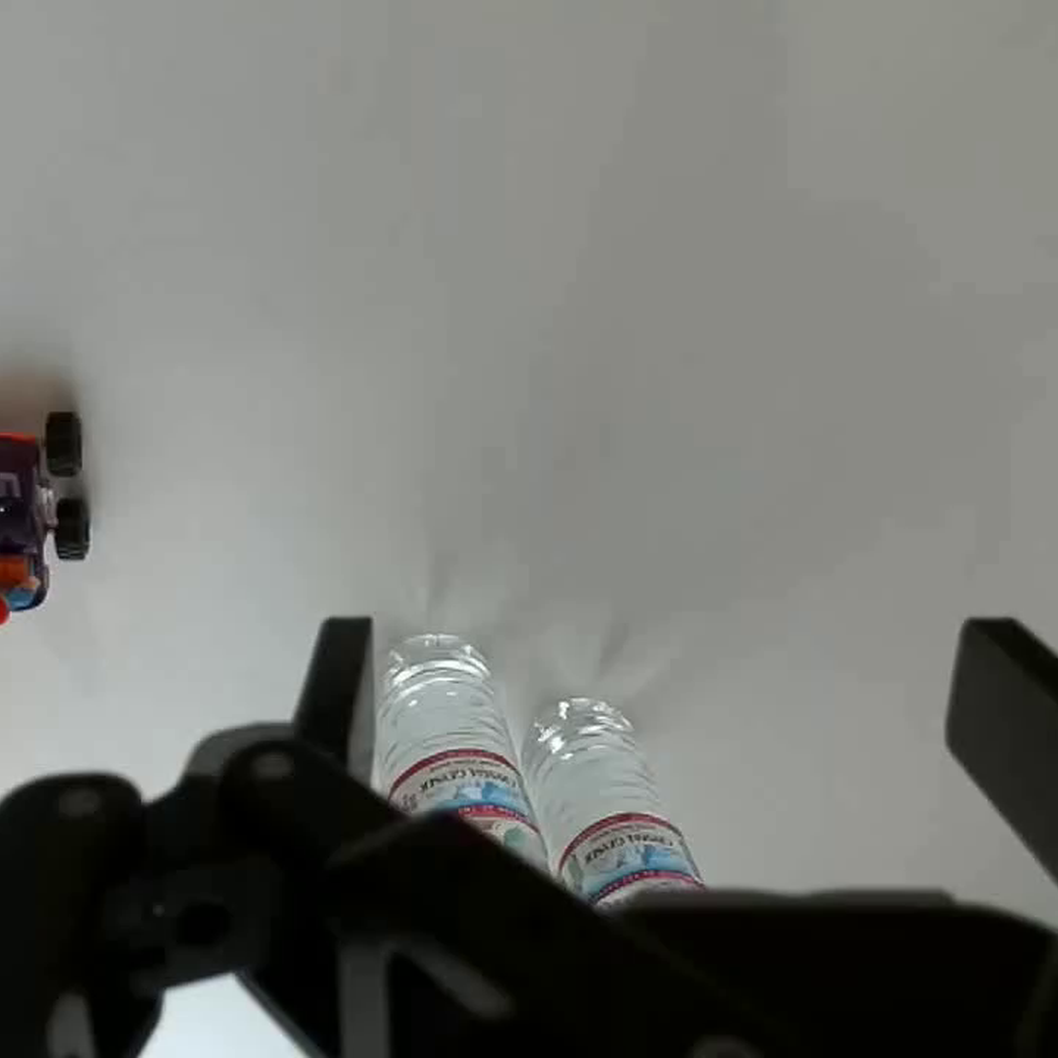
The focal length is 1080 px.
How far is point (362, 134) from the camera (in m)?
0.433
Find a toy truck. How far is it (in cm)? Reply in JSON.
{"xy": [5, 492], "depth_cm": 43.4}
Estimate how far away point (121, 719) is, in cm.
54.4
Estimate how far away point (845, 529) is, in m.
0.560
